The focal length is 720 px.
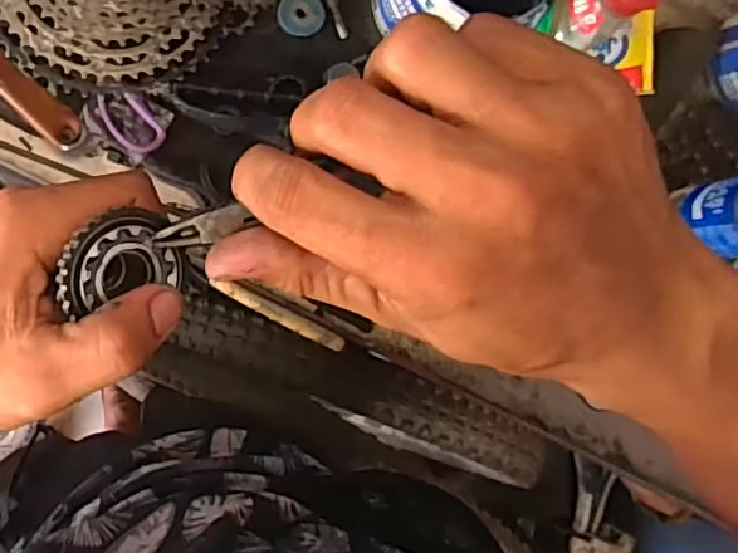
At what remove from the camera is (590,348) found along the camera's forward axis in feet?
0.762

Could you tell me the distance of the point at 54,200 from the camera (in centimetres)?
24.0

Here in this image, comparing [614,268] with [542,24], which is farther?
[542,24]

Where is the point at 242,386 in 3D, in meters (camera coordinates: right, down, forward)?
(-0.140, 0.119, 0.775)

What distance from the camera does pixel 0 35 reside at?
0.468 meters

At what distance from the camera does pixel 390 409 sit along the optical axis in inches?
30.95

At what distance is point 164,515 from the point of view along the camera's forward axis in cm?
42.1

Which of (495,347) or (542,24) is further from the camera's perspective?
(542,24)

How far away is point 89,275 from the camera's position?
0.768 feet

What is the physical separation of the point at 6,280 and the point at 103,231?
39 mm

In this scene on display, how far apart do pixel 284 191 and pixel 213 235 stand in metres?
0.049

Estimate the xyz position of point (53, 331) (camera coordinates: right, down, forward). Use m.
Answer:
(-0.105, 0.019, 0.225)

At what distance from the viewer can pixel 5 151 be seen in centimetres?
49.2

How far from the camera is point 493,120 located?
0.657 feet

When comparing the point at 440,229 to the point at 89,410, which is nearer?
the point at 440,229

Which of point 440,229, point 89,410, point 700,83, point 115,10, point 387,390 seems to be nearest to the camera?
point 440,229

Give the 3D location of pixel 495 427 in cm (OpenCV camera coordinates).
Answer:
(12.8, 16.3, 85.0)

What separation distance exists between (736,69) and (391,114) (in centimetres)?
57.6

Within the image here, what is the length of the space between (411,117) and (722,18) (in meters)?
0.602

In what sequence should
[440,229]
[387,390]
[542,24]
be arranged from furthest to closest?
[387,390] > [542,24] > [440,229]

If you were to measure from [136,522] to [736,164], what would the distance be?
0.589m

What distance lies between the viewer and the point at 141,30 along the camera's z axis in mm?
500

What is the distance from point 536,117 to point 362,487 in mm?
406
